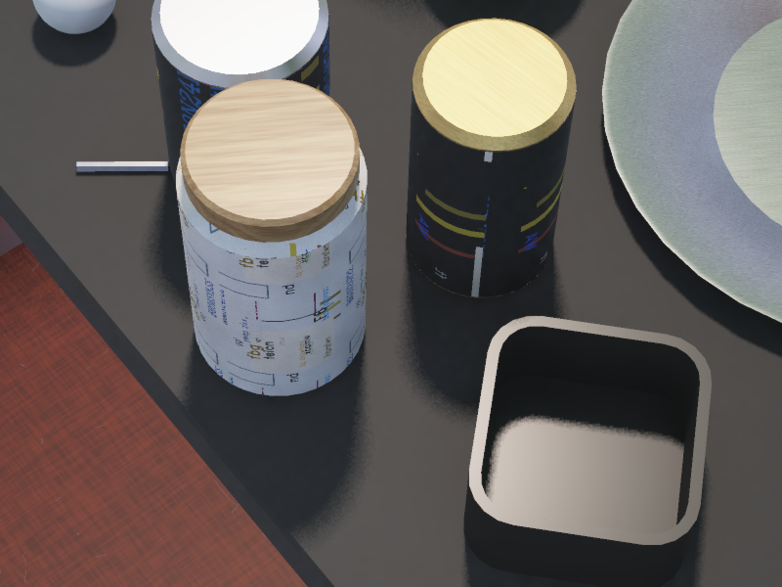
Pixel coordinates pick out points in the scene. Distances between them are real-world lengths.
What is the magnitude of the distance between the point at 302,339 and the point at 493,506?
105mm

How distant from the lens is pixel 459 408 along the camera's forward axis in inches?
35.74

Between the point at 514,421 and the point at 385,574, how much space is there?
3.50 inches

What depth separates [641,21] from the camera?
99.8 cm

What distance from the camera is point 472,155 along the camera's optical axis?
838 mm

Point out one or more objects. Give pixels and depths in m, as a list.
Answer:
- tray (587, 453): 0.894 m

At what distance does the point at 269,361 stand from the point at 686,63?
0.261 meters

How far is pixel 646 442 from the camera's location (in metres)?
0.897

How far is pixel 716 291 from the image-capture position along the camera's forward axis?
940 millimetres

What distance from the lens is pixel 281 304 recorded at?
83.7 centimetres

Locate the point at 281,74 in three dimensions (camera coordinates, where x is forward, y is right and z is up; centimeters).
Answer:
(86.4, -4.5, 8.9)

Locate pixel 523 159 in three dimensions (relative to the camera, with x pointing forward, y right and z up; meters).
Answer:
(0.843, 0.053, 0.053)

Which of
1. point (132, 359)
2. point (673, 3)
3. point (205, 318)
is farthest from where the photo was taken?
point (673, 3)

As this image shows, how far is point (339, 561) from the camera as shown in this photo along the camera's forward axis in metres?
0.871

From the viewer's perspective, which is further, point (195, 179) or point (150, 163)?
point (150, 163)

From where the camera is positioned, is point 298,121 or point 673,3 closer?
point 298,121

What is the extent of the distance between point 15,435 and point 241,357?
98.2 cm

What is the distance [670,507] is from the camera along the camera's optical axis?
2.894 ft
